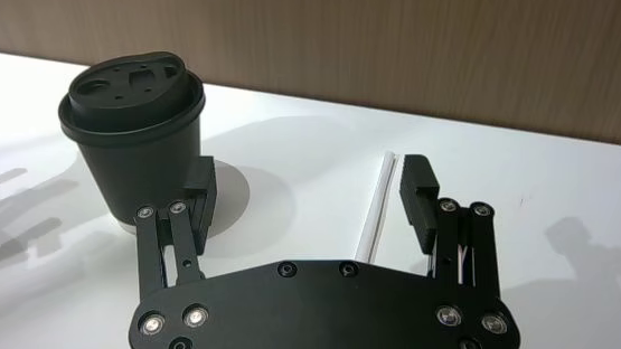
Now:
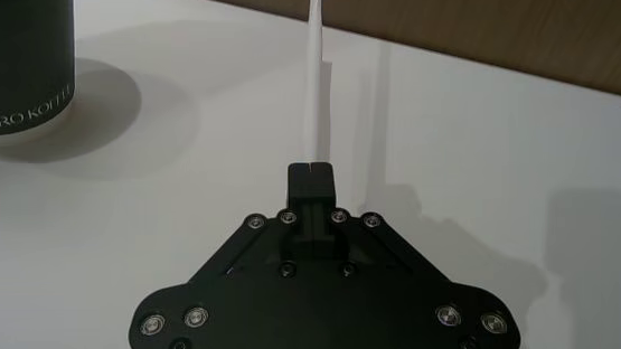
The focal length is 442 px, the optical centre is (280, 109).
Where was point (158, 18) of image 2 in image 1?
[256, 118]
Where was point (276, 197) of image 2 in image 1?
hidden
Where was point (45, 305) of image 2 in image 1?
out of view
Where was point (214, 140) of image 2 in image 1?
[309, 222]
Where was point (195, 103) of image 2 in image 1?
[292, 191]
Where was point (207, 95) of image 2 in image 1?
[301, 183]
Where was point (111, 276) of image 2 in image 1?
hidden
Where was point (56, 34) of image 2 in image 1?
[191, 151]
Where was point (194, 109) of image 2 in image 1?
[291, 196]
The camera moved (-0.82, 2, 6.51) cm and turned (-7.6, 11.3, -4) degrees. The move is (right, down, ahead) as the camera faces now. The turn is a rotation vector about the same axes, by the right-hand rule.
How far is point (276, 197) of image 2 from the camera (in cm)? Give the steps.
In image 1: hidden, so can't triangulate
Depth ≈ 24.0 cm
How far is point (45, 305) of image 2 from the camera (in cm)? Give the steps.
In image 1: out of view, so can't triangulate
Depth ≈ 17.3 cm
